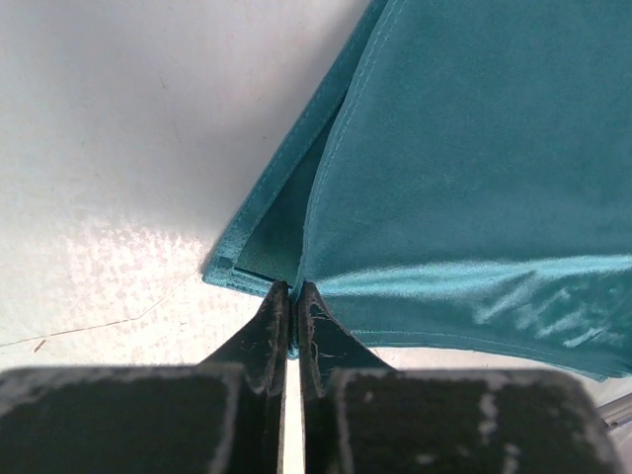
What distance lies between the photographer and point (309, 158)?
0.460ft

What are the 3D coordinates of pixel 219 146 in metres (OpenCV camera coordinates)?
(-0.028, -0.026, 0.123)

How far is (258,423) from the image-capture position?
47 mm

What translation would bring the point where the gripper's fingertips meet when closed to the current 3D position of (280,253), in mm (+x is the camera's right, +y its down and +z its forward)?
(-7, -12, 11)

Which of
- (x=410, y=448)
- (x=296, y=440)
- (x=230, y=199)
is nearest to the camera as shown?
(x=410, y=448)

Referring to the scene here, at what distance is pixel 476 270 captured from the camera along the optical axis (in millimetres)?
225

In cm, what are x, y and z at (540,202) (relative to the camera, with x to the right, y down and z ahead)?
(11.3, -1.7, 21.7)

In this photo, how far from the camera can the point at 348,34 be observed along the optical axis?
119 millimetres

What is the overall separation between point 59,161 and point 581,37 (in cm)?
18.3

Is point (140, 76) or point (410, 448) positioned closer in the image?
point (410, 448)

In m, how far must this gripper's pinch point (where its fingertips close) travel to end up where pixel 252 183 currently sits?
0.041

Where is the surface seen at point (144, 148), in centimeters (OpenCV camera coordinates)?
(-4.7, -2.4, 11.4)

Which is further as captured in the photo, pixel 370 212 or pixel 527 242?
pixel 527 242

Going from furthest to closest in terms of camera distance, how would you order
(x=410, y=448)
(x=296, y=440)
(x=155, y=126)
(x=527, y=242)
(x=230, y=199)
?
(x=527, y=242), (x=230, y=199), (x=155, y=126), (x=296, y=440), (x=410, y=448)

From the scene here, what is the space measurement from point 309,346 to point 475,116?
119 mm

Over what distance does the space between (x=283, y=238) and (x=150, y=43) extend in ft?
0.257

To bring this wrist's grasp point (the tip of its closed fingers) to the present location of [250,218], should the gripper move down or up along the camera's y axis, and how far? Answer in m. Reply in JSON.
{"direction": "up", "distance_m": 0.024}

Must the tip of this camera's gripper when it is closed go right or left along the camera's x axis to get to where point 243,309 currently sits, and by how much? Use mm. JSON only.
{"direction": "left", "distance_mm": 22}

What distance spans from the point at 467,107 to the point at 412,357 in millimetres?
158

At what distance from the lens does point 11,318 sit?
126mm

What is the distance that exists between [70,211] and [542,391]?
12.0cm

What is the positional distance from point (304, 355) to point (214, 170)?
0.066 meters

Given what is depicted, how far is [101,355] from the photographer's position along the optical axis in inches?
5.90

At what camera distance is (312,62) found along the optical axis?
0.393 feet

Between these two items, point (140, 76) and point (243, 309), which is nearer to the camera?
point (140, 76)

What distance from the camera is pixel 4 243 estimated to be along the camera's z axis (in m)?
0.112

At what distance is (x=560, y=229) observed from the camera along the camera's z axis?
0.239 m
